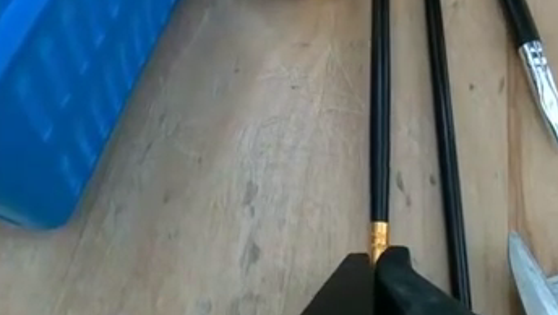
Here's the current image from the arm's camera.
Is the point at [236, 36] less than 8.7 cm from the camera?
No
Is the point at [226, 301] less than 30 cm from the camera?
Yes
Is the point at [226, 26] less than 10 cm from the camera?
No
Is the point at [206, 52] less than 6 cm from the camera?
No
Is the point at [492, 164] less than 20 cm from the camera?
Yes
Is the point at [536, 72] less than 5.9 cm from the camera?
No
